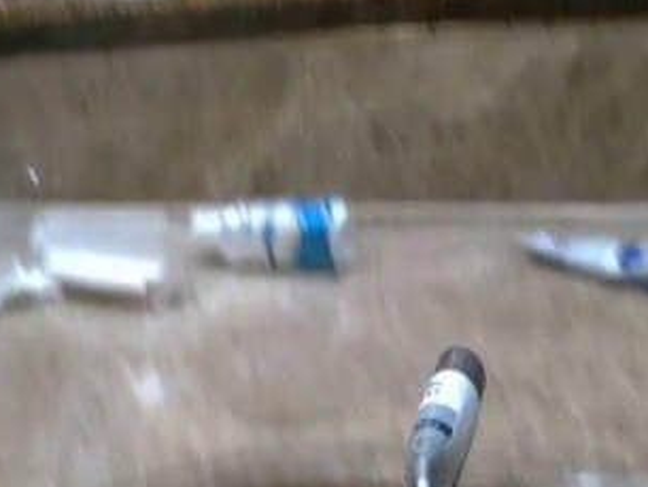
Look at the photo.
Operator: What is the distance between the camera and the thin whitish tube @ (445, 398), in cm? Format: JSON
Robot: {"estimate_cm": 25.1}
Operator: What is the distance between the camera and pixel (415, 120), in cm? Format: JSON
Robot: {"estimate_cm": 67.6}
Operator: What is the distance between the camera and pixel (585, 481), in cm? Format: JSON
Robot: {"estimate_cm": 31.6}
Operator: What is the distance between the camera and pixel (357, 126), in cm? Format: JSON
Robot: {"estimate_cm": 69.8}
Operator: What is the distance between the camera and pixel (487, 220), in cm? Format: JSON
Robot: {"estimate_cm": 63.9}
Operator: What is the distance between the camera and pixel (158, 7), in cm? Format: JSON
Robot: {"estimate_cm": 74.7}
